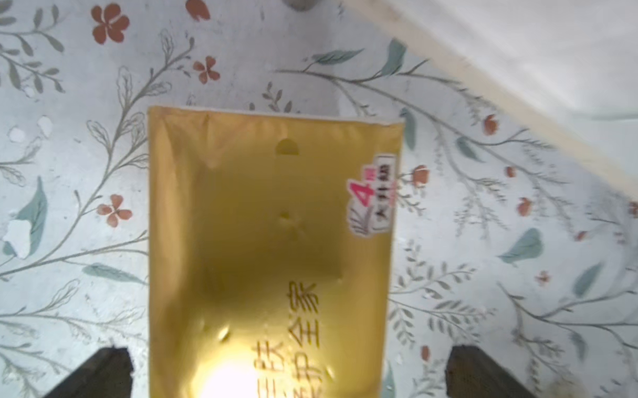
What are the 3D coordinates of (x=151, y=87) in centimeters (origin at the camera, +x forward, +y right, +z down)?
(14.8, -7.4, -4.6)

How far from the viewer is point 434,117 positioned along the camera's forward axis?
18.9cm

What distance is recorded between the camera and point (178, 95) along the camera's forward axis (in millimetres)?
152

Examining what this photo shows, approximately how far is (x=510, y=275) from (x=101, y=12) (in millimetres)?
249

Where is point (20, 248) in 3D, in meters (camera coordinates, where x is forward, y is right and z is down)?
(0.146, -0.128, 0.020)

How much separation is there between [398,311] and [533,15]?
0.15 metres

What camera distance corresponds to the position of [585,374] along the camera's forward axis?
25.1 cm

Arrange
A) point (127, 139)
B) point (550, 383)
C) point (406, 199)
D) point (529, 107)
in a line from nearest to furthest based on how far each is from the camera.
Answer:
point (529, 107) < point (127, 139) < point (406, 199) < point (550, 383)

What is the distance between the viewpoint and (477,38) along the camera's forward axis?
115mm

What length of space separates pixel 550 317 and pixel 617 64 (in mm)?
182

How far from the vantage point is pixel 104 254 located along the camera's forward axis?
0.511ft

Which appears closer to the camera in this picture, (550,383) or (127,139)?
(127,139)

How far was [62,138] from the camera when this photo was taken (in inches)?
5.61

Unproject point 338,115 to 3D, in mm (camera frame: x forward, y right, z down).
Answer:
(174, 9, -40)

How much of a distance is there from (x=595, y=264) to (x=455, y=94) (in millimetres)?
144

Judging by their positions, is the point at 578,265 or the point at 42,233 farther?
the point at 578,265

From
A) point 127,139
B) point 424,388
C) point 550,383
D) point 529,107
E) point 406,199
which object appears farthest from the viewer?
point 550,383

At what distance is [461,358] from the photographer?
0.10m

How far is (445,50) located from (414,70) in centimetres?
6.3

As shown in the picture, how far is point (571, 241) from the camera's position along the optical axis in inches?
9.02

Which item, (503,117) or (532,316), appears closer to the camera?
(503,117)

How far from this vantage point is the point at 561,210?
0.731 feet
